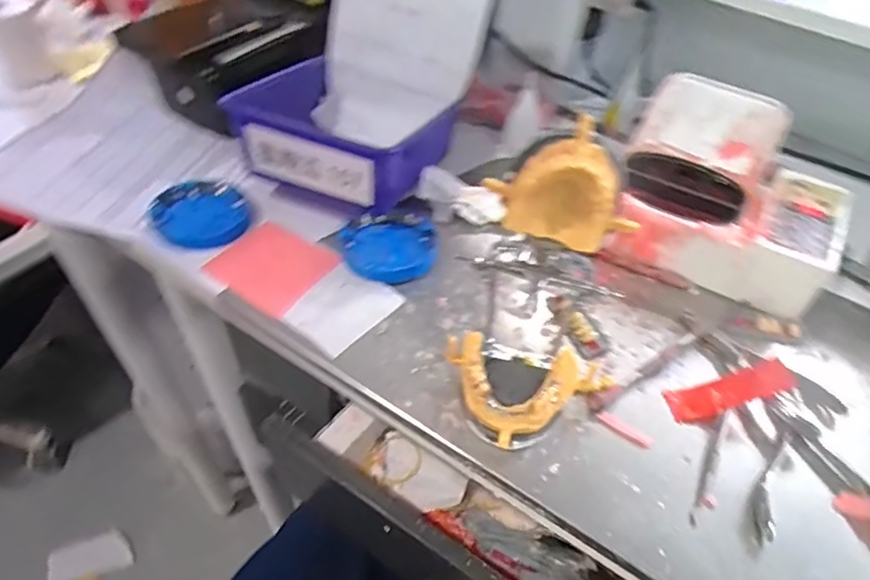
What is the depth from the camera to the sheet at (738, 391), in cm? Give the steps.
Opposite edges: (670, 412), (792, 372)
Physical size parallel to the image plane ≈ 8.9 cm
Size in the image = √((792 − 670)² + (412 − 372)²) = 128 px
Focal length ≈ 570 px
Distance from the camera = focal length × physical size ÷ size in the image = 570 × 8.9 ÷ 128 = 39.6 cm
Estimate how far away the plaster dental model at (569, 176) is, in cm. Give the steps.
Opposite edges: (504, 229), (616, 165)
Physical size parallel to the image plane ≈ 7.4 cm
Size in the image = √((616 − 504)² + (229 − 165)²) = 129 px
Distance from the camera = focal length × physical size ÷ size in the image = 570 × 7.4 ÷ 129 = 32.7 cm
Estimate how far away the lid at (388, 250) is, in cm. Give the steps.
Opposite edges: (340, 250), (438, 250)
Physical size parallel to the image plane ≈ 7.9 cm
Size in the image = 438 − 340 = 98 px
Distance from the camera = focal length × physical size ÷ size in the image = 570 × 7.9 ÷ 98 = 45.9 cm
